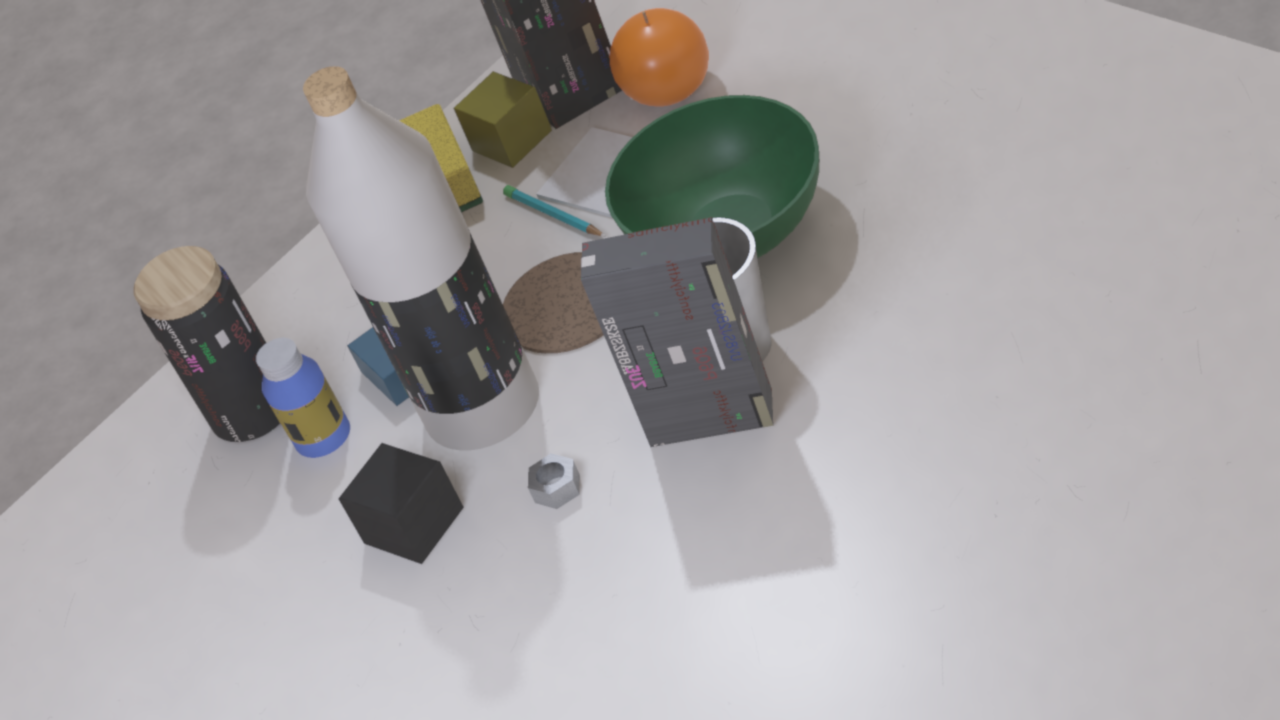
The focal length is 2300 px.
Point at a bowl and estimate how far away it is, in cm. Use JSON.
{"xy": [718, 168], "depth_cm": 175.0}
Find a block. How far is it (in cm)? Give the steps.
Pixel: (401, 503)
Endpoints: (359, 471), (444, 533)
Size in pixels = √((444 − 359)² + (533 − 471)²) = 105 px
Actual size ≈ 7.2 cm
Distance from the camera = focal length × actual size / size in pixels = 2300 × 7.2 / 105 = 157.7 cm
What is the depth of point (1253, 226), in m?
1.579
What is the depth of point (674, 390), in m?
1.550
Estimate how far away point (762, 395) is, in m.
1.552
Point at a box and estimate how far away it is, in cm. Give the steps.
Pixel: (678, 332)
Endpoints: (613, 356), (744, 311)
Size in pixels = √((744 − 613)² + (356 − 311)²) = 139 px
Actual size ≈ 9.2 cm
Distance from the camera = focal length × actual size / size in pixels = 2300 × 9.2 / 139 = 152.2 cm
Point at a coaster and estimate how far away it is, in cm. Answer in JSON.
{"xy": [552, 307], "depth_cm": 171.0}
